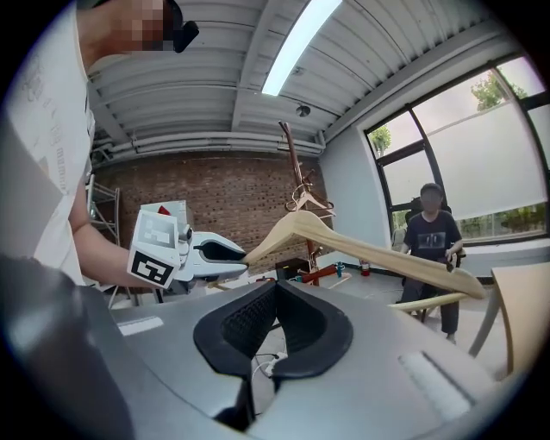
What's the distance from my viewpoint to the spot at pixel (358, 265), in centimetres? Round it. 218 cm.
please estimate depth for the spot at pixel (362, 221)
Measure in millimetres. 2062 mm.
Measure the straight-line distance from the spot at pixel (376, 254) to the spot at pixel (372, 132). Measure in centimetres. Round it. 286 cm.
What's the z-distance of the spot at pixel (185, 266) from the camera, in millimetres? 168 mm.
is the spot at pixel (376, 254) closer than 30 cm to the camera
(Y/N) Y.
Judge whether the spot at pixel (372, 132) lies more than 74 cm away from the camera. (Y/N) Y.
